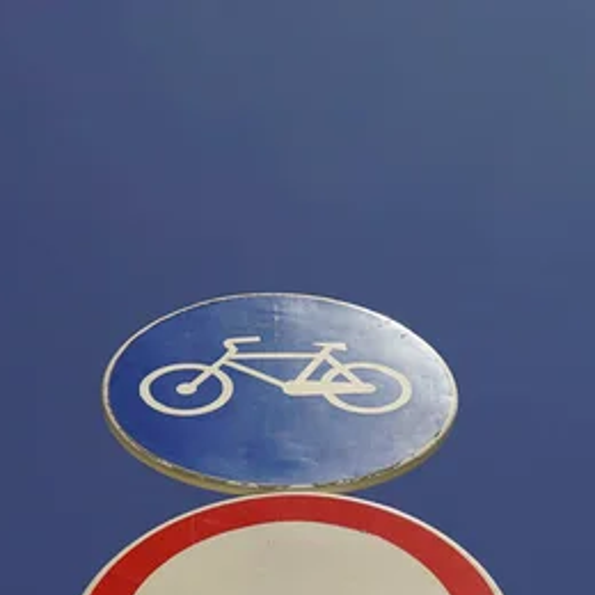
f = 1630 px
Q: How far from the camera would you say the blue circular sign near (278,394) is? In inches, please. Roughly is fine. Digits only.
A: 110
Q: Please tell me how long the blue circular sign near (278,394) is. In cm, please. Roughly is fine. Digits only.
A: 61
